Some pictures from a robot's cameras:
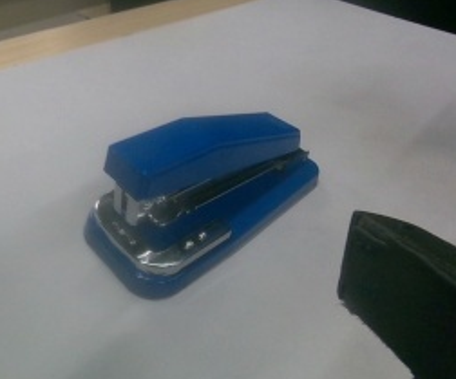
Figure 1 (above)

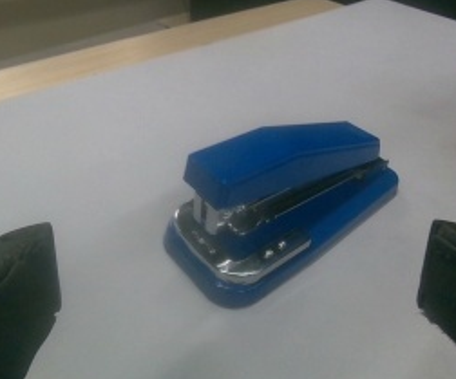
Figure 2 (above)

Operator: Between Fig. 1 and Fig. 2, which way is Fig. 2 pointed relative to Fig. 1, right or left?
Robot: Left.
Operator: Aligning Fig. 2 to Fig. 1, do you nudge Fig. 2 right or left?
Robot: Left.
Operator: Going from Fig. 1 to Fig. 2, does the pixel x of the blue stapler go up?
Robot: Yes.
